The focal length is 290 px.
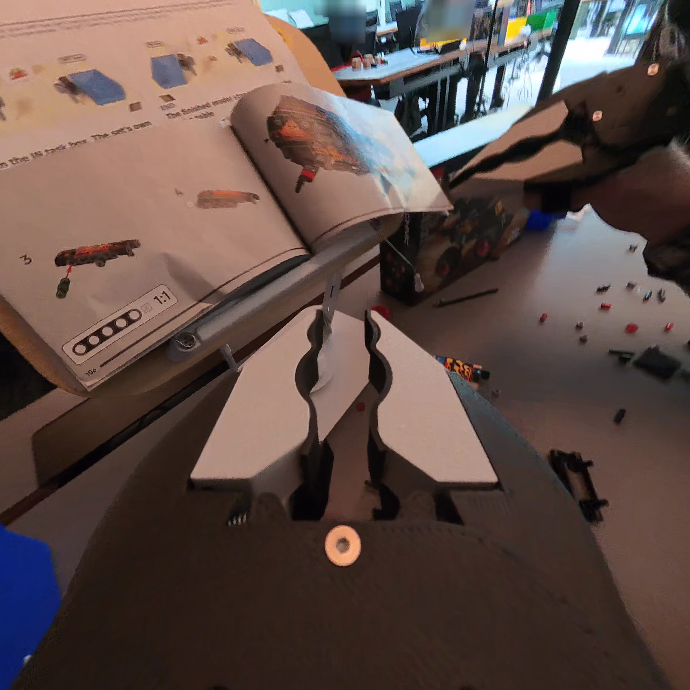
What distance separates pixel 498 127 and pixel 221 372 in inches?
19.11

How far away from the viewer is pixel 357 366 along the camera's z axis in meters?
0.381

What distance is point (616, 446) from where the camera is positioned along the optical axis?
0.912ft

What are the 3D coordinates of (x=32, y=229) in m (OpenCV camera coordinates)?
(-0.177, -0.066, 0.164)

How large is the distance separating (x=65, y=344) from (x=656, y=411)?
1.637 ft

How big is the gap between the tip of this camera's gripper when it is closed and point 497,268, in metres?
0.427

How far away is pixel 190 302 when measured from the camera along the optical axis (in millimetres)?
187

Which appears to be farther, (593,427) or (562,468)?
(593,427)

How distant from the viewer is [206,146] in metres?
0.207

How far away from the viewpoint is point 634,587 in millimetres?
214

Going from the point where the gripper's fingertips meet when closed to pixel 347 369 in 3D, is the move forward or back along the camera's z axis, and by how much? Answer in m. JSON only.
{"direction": "forward", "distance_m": 0.229}

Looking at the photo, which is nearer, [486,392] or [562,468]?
[562,468]

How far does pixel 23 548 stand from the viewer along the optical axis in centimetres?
25.8

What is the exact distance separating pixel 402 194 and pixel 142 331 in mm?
228

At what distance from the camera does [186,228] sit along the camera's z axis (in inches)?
7.54

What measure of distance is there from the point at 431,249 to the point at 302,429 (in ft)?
1.216

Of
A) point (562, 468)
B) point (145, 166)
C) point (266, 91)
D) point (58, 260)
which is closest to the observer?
point (58, 260)

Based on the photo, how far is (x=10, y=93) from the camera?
0.187 meters

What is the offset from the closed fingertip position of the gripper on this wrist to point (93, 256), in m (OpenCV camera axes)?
(-0.150, -0.037, 0.021)

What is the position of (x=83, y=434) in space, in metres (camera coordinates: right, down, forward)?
(-0.335, 0.115, 0.371)

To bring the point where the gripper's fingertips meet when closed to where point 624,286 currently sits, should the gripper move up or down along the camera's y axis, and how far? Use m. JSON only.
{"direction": "up", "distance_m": 0.068}

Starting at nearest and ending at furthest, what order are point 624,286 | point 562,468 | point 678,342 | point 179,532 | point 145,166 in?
point 179,532, point 145,166, point 562,468, point 678,342, point 624,286

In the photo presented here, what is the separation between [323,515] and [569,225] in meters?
0.634

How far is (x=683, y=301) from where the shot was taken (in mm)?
382

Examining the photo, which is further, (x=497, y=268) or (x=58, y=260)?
(x=497, y=268)

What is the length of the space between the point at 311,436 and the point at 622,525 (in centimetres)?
31.5

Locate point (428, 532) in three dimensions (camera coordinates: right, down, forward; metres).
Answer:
(0.015, 0.033, 0.051)
